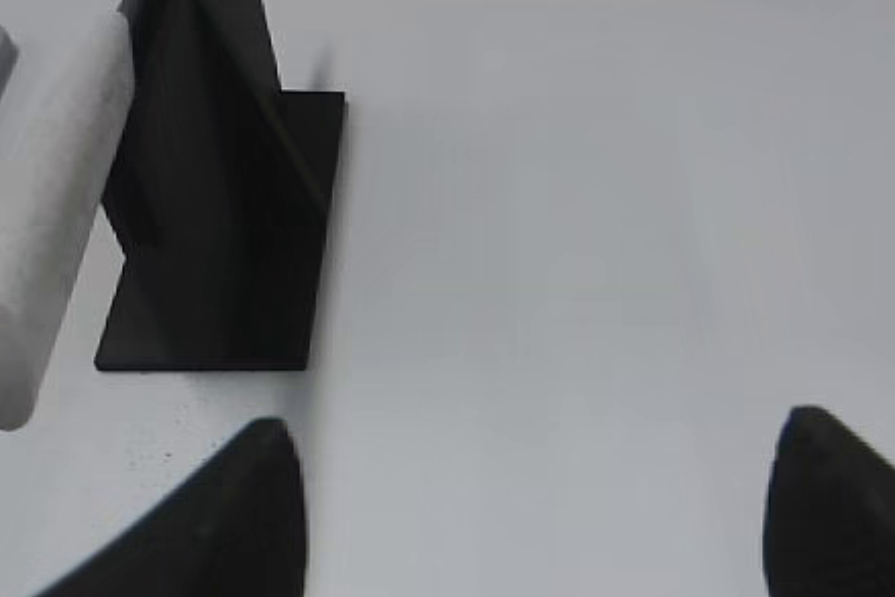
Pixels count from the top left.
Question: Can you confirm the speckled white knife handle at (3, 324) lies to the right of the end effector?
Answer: Nope.

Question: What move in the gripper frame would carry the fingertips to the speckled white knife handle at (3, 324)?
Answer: 4.7 inches left, 1.1 inches down, 4.2 inches forward.

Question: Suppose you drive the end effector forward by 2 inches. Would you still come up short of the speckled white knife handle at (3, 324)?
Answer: Yep.

